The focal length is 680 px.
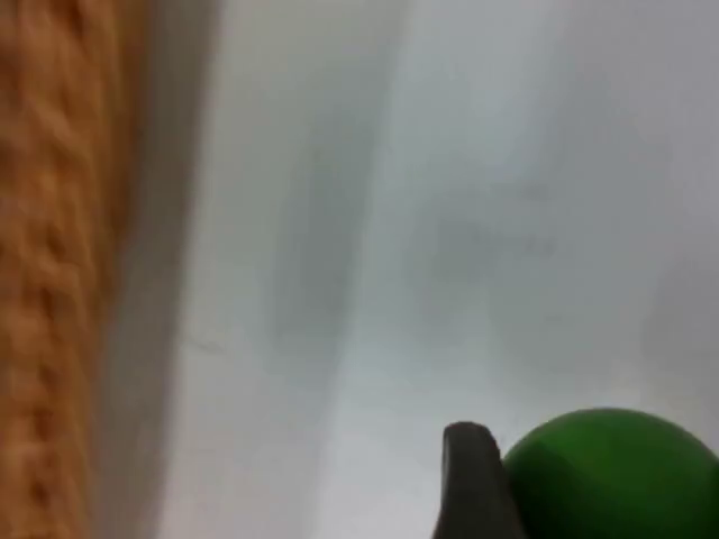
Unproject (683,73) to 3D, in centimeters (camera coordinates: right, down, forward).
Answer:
(8.5, -5.6, 18.0)

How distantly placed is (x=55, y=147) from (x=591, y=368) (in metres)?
0.16

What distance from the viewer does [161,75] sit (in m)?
0.20

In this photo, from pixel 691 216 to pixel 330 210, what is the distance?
0.321 ft

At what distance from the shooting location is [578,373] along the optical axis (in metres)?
0.19

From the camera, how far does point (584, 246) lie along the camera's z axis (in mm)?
189

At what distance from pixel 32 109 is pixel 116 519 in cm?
12.6

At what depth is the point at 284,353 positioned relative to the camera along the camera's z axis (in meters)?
0.20

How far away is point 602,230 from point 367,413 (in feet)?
0.28

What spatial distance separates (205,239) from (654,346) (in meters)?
0.13

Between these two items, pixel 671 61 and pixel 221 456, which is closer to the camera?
pixel 671 61

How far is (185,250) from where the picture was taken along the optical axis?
0.21 m

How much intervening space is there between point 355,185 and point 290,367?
58 mm

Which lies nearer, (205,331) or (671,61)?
(671,61)

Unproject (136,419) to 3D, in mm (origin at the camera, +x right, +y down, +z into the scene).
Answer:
(-69, 41, 214)

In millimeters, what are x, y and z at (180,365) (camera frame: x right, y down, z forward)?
(-55, 24, 210)

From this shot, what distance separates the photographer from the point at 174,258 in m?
0.21

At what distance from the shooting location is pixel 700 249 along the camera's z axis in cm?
18.5

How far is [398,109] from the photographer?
0.19 m

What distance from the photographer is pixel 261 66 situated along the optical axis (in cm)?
19.7
